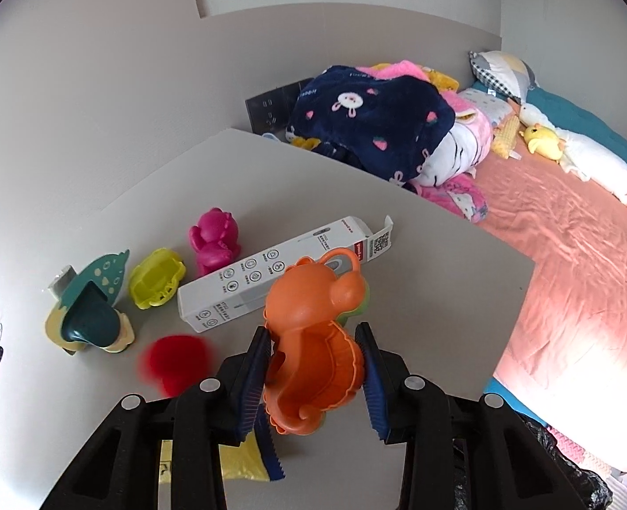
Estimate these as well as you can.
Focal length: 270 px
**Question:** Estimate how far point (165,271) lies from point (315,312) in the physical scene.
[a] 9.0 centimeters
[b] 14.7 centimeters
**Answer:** b

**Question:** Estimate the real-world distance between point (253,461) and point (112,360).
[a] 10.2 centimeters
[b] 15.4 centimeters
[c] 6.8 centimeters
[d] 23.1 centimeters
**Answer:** b

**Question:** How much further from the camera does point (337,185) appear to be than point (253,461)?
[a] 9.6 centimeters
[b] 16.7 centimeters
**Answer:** b

